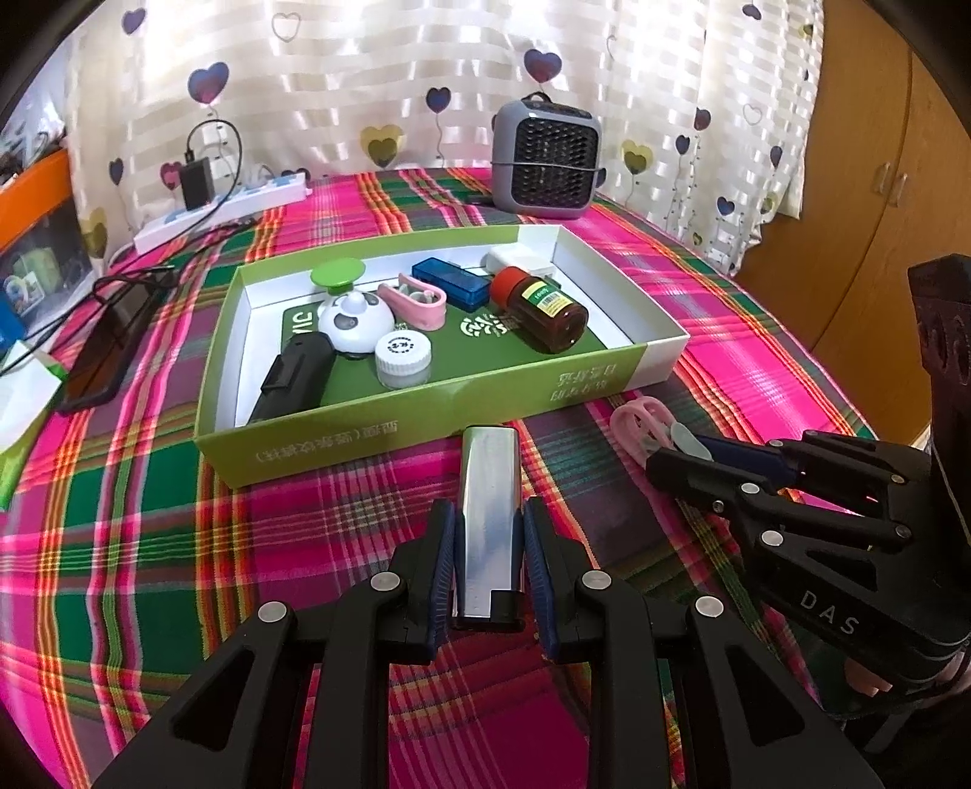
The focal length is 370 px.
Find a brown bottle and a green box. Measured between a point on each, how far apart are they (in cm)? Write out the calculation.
Brown bottle: at (551, 316), depth ≈ 18.7 cm
Green box: at (477, 398), depth ≈ 15.0 cm
Offset in the image plane ≈ 5.8 cm
Depth offset = 18.7 − 15.0 = 3.7 cm
Distance = √(offset in the image plane² + depth offset²) = √(5.8² + 3.7²) = 6.9 cm
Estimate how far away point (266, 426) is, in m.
0.116
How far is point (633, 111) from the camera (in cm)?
49.0
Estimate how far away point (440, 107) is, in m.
0.422
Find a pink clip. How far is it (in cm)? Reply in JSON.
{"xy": [419, 305], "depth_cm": 19.7}
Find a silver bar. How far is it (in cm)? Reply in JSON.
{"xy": [490, 488], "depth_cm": 12.7}
